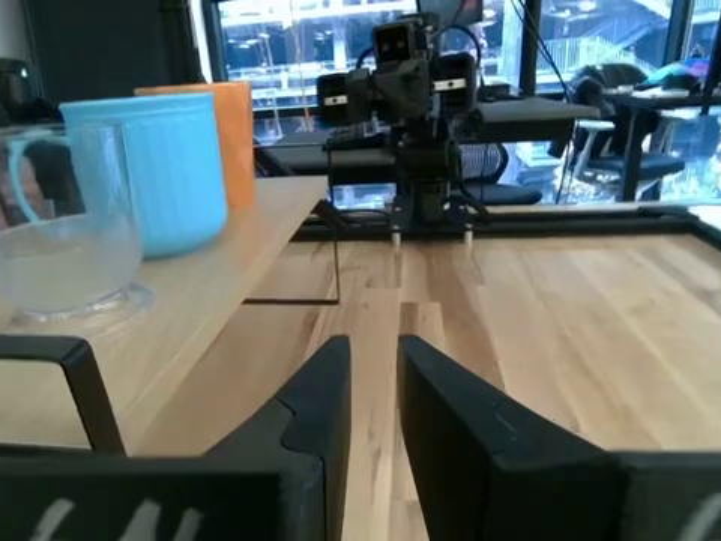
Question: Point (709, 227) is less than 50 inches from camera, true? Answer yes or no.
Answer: Yes.

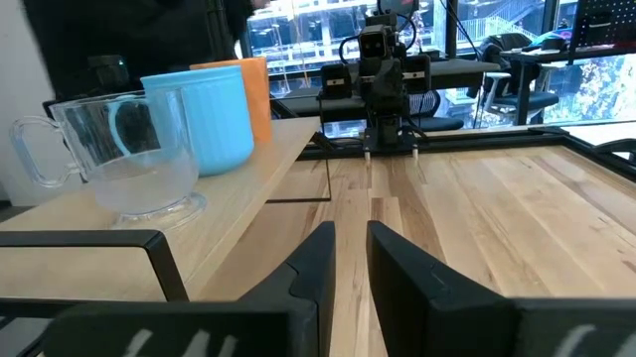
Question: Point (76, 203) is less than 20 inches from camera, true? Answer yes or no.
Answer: Yes.

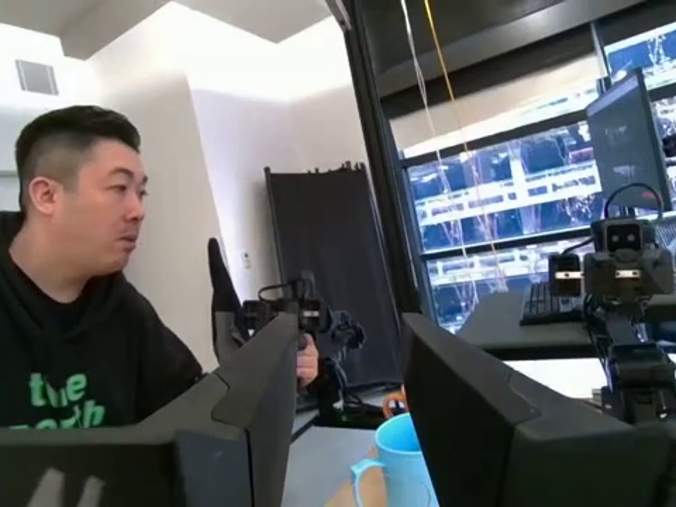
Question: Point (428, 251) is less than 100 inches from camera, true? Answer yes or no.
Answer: No.

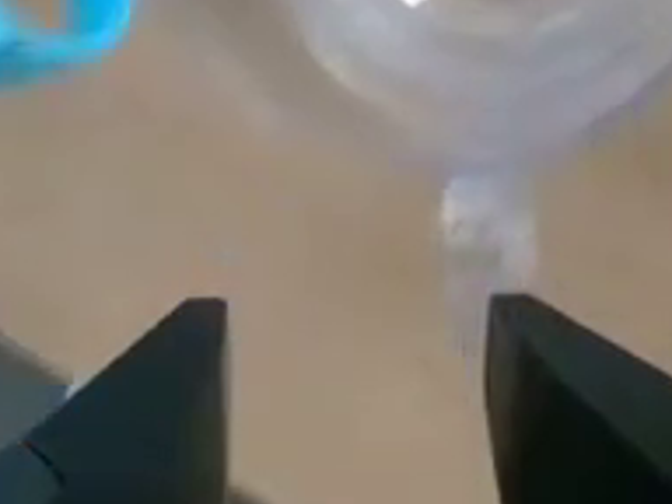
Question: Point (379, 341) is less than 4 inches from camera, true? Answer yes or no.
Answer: No.

